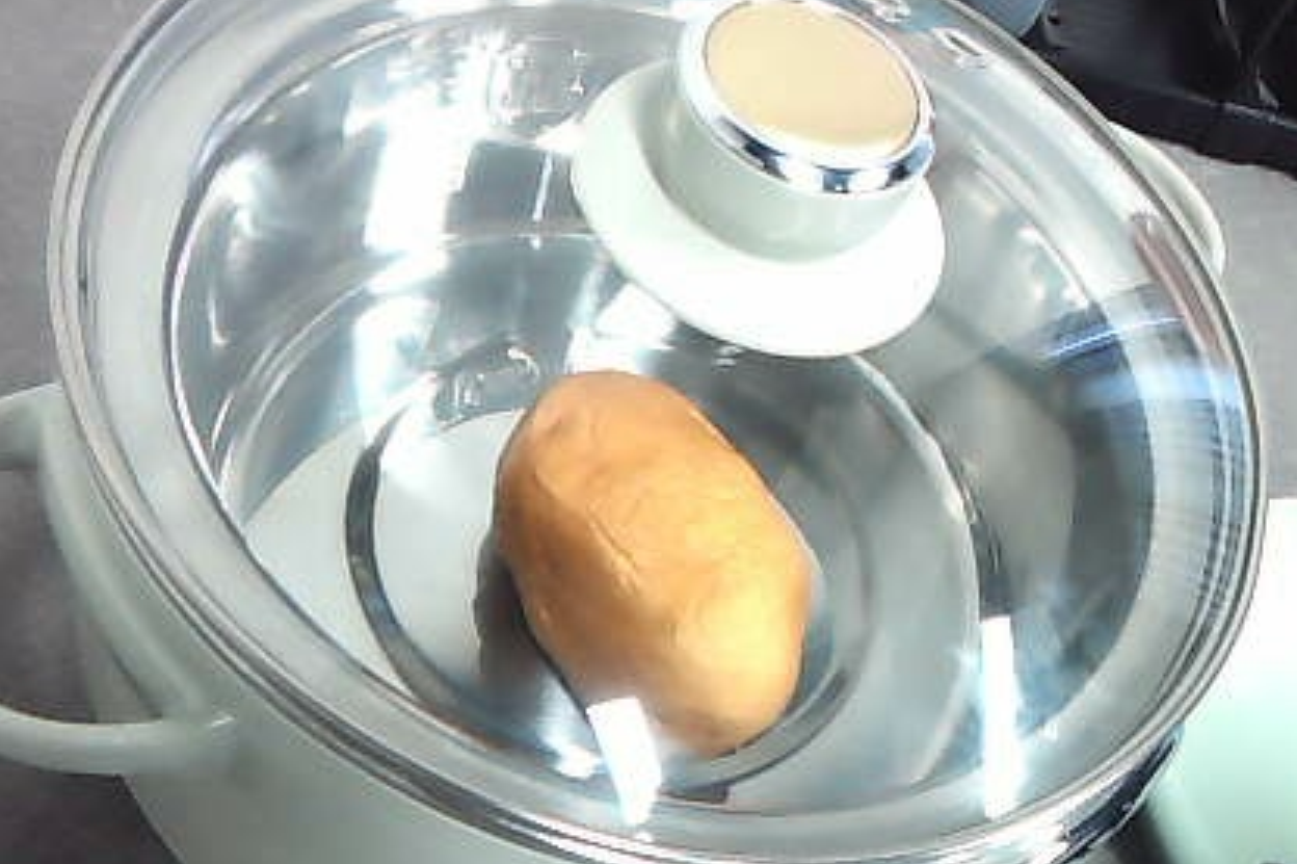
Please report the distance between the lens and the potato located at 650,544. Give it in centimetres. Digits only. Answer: 29.6
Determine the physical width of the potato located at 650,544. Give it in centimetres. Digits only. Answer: 8.7
